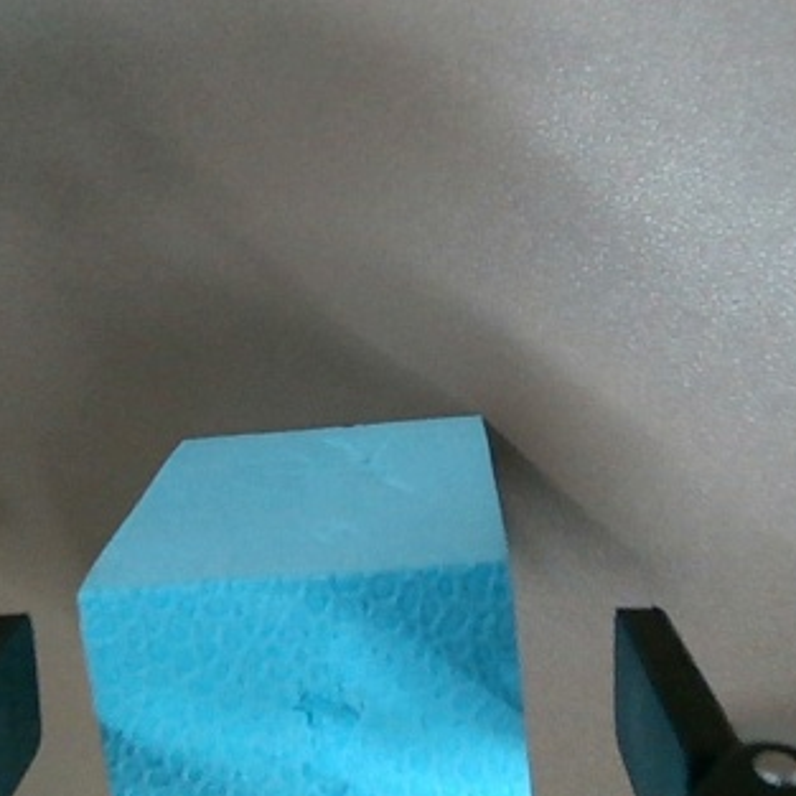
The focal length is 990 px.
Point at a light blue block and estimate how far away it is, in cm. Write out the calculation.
Position in the image: (298, 626)
Edge pixels: (91, 679), (514, 644)
Size in the image = √((514 - 91)² + (679 - 644)²) = 424 px
Physical size ≈ 5.7 cm
Depth = focal length × physical size / size in the image = 990 × 5.7 / 424 = 13.3 cm
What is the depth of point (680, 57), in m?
0.17
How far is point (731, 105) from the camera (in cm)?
17.5
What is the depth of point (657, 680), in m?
0.13
